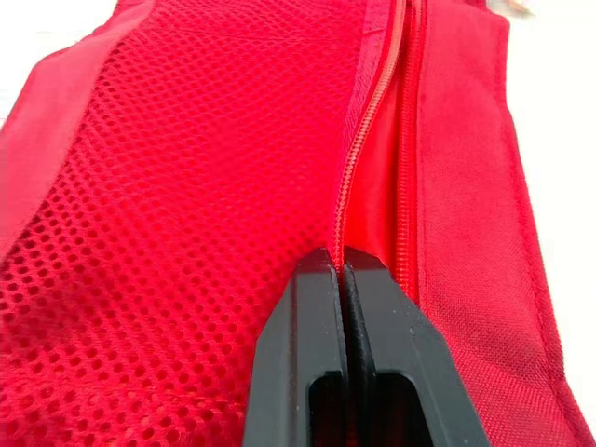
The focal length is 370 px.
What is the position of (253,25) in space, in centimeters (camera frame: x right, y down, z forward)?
(-1.9, -8.1, 14.6)

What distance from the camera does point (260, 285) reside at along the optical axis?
97 mm

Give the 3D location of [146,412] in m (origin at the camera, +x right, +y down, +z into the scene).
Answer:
(-0.034, 0.042, 0.080)

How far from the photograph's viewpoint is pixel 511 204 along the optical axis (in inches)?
4.34

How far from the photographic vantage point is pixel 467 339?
0.298ft

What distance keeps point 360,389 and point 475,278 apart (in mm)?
52

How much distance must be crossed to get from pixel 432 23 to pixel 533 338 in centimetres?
11.5

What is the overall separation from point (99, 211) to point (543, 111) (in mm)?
153

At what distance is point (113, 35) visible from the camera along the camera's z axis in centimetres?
14.5

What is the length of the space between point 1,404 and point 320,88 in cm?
12.5

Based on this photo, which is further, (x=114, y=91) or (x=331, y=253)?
(x=114, y=91)

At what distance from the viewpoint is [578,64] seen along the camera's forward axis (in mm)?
142

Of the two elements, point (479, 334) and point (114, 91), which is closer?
point (479, 334)

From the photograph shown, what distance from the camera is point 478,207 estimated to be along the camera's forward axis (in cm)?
10.9

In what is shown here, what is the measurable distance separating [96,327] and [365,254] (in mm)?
70

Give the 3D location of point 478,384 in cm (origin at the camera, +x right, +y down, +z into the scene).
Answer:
(4.3, 3.8, 8.7)

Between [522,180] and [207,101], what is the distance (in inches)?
4.28

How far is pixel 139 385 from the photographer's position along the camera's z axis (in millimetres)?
83

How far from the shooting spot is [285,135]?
0.397ft

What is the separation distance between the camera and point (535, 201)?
110mm
